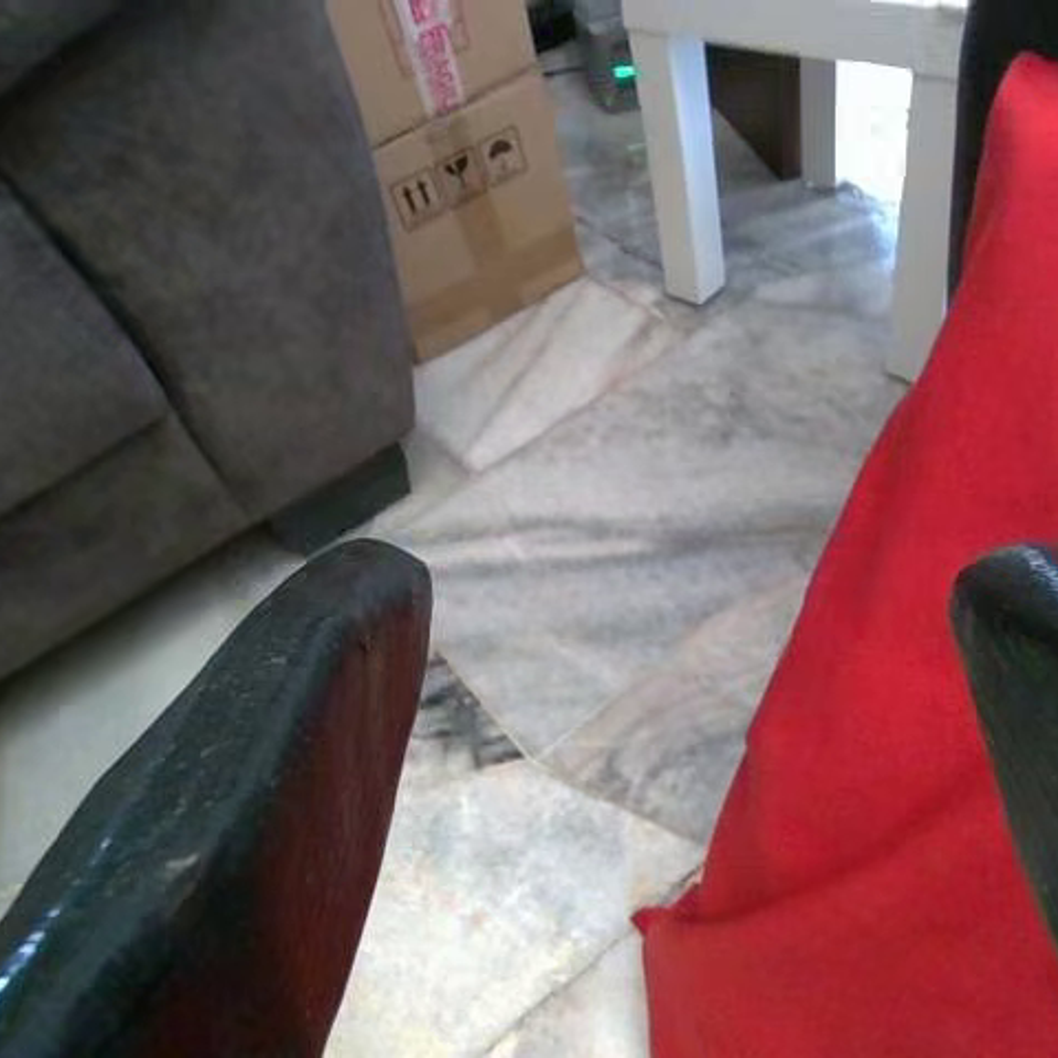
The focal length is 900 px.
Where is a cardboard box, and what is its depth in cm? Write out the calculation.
Pixel: (474, 188)
Edges: (459, 111), (502, 318)
Apparent size = √((502 − 459)² + (318 − 111)²) = 211 px
Actual size ≈ 22.3 cm
Distance = focal length × actual size / apparent size = 900 × 22.3 / 211 = 95.1 cm
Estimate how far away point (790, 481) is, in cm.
80.4
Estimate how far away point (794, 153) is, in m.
1.106
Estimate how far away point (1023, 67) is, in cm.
34.0
